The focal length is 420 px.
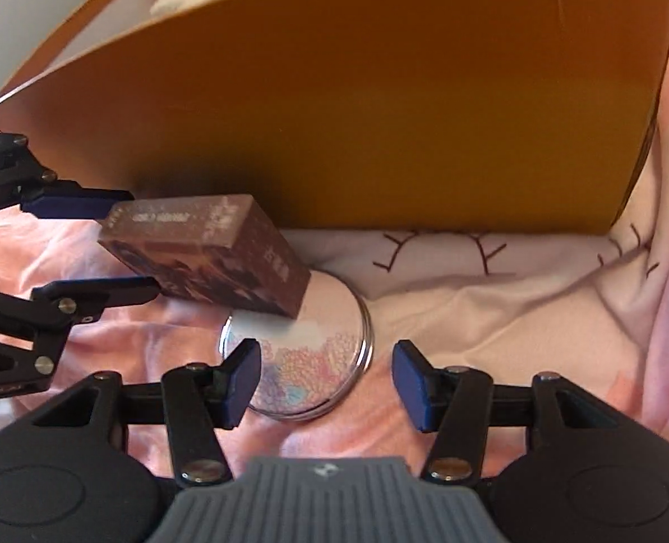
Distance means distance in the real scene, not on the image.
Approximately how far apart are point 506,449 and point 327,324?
91 mm

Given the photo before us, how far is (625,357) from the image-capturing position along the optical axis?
13.7cm

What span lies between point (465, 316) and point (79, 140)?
194 mm

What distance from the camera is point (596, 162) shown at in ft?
0.390

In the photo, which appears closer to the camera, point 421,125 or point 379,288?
point 421,125

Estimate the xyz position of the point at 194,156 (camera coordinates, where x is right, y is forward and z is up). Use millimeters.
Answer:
(-58, 164, 48)

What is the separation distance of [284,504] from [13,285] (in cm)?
29.5

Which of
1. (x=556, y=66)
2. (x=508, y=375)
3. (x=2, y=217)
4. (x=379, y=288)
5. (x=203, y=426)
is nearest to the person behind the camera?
(x=203, y=426)

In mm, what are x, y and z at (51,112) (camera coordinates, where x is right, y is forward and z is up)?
(-131, 152, 72)

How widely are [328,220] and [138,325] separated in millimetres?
117

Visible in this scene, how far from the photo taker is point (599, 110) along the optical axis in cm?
10.1

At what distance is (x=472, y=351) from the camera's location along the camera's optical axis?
165 mm

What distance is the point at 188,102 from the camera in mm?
136

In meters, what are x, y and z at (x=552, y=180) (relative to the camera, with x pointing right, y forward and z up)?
(0.077, 0.132, 0.031)

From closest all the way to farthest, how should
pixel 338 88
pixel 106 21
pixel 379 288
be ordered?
pixel 338 88 → pixel 379 288 → pixel 106 21

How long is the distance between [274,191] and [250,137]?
0.031 m

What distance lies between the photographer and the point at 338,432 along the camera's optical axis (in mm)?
164

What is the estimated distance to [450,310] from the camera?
16.9 centimetres

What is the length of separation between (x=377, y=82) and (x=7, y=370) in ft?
0.518

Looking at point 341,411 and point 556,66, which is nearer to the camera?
point 556,66

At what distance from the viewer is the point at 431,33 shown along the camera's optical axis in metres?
0.097

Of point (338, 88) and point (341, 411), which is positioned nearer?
point (338, 88)

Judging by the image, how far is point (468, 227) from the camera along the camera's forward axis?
0.548 ft
